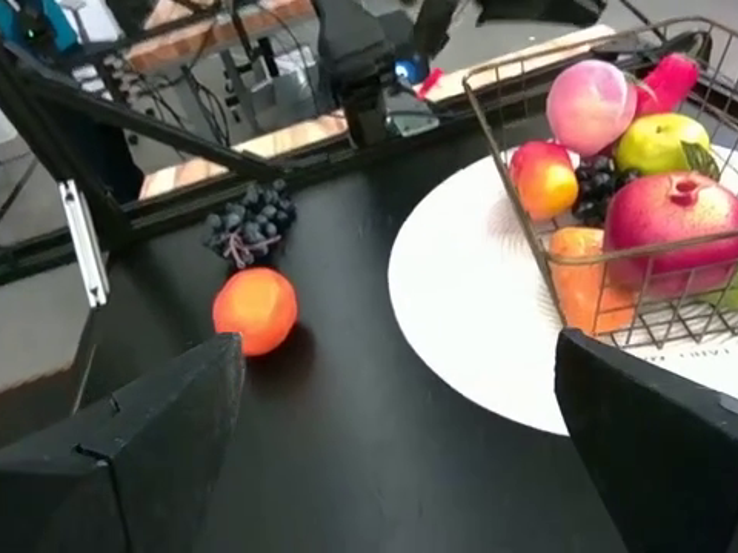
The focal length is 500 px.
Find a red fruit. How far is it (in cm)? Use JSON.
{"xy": [666, 85], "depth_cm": 43.4}
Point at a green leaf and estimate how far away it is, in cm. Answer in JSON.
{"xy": [700, 155], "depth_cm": 38.6}
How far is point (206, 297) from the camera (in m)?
0.527
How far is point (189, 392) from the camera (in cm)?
7.9
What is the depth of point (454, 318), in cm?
41.5
